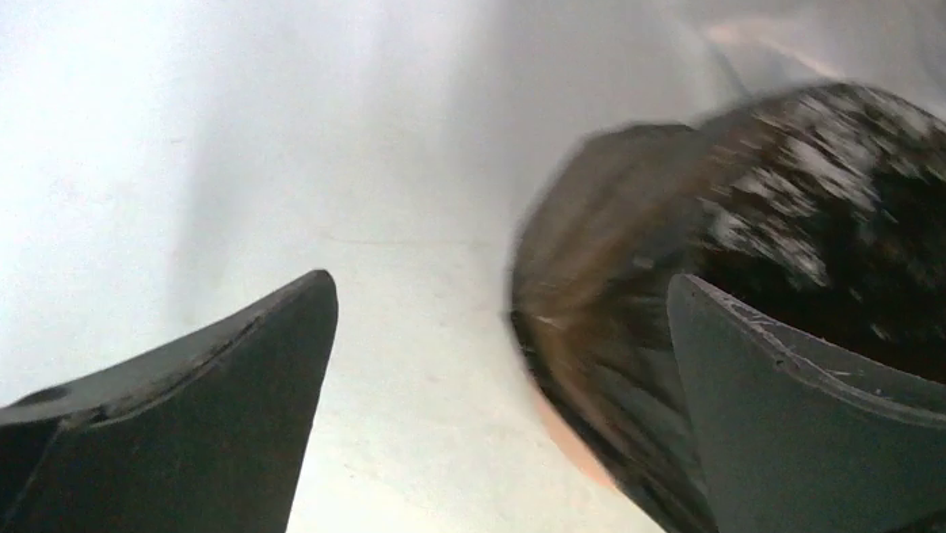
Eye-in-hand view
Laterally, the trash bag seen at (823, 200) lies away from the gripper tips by 6.4 inches right.
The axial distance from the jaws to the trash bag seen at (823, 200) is 4.4 inches.
